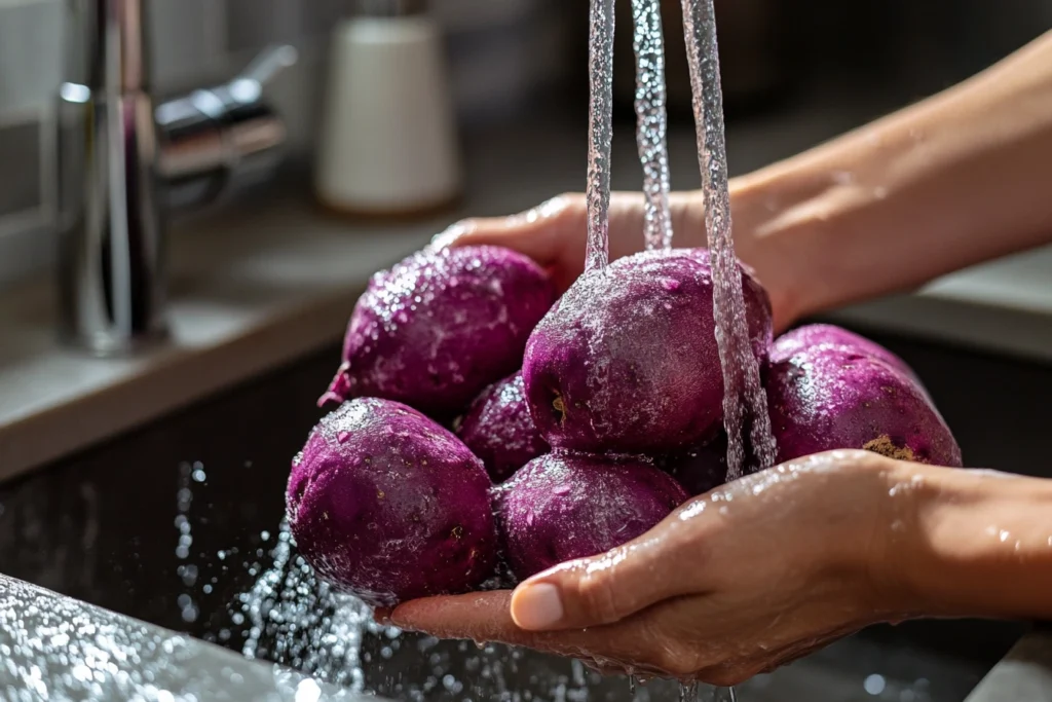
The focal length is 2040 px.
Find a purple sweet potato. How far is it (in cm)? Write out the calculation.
Position in the image: (634, 357)
Opposite edges: (537, 422), (752, 276)
Apparent size = sqrt((752 - 537)^2 + (422 - 276)^2) = 260 px
True size: about 8.5 cm
Depth = focal length * true size / apparent size = 2040 * 8.5 / 260 = 66.7 cm
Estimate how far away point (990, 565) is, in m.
0.63
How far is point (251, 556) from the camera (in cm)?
75.8
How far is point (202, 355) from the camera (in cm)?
95.8
